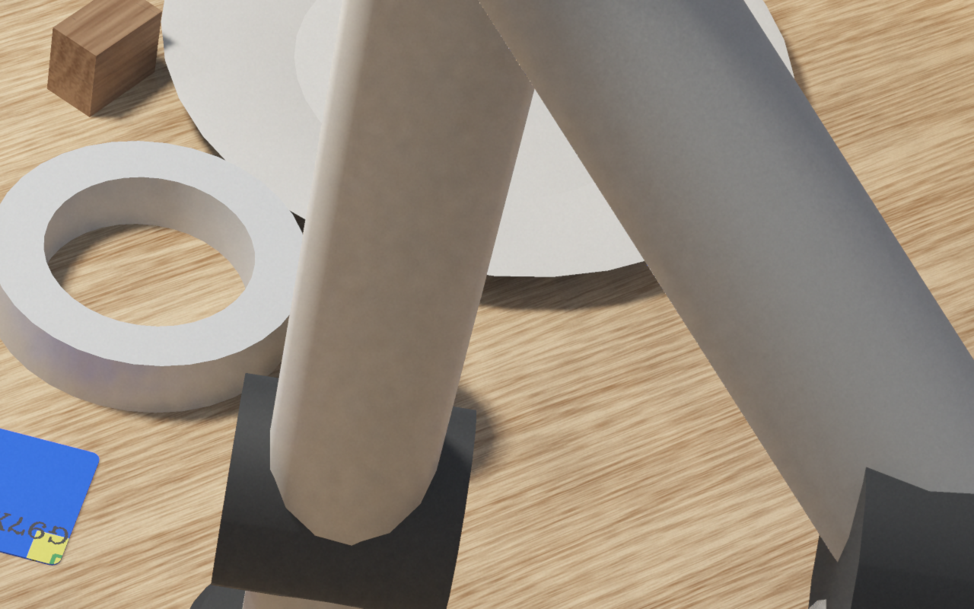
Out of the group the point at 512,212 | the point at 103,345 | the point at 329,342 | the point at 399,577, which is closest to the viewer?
the point at 329,342

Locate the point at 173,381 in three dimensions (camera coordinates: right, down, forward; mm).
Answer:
(-110, 27, 1368)

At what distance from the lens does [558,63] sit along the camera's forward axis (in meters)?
0.874

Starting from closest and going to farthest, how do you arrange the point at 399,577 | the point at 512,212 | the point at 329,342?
the point at 329,342 < the point at 399,577 < the point at 512,212

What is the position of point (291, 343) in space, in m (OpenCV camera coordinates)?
(-0.055, 0.011, 1.109)

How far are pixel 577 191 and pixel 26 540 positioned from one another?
0.278m

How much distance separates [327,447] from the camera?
1.132 m

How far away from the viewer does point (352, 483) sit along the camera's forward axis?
1149mm

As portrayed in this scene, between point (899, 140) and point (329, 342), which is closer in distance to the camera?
point (329, 342)

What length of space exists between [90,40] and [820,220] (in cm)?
64.1

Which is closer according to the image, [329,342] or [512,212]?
[329,342]

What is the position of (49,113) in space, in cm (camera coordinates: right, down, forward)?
(-16.6, -7.2, 147.8)

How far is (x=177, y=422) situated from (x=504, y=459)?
117mm

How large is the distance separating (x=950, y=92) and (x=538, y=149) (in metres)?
0.181

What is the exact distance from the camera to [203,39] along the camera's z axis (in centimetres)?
150.1

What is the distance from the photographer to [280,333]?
4.555ft

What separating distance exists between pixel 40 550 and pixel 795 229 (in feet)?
1.700

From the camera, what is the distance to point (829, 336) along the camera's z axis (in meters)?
0.864

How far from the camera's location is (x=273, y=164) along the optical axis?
1.458 metres

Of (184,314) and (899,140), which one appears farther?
(899,140)

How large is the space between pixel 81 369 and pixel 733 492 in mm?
236

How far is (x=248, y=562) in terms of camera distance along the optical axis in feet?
3.905

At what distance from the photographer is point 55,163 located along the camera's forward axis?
1.425m
